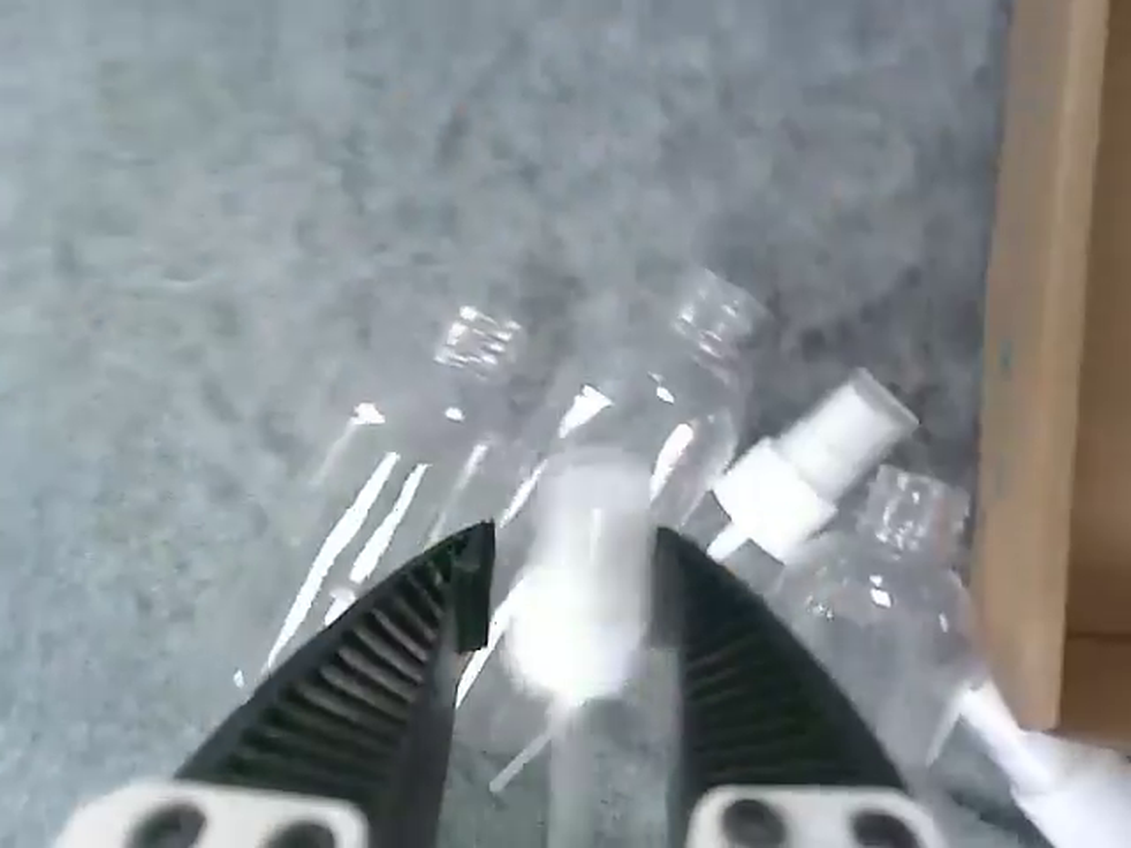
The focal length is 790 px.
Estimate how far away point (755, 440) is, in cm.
19.6
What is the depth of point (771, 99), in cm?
19.1
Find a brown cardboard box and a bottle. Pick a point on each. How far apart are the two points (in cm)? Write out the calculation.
Brown cardboard box: pixel (1082, 640), depth ≈ 17.2 cm
Bottle: pixel (774, 499), depth ≈ 18.6 cm
Gap in the image plane ≈ 6.9 cm
Depth gap = 18.6 - 17.2 = 1.4 cm
Straight-line distance = sqrt(gap in the image plane^2 + depth gap^2) = sqrt(6.9^2 + 1.4^2) = 7.0 cm
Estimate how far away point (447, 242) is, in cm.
22.0
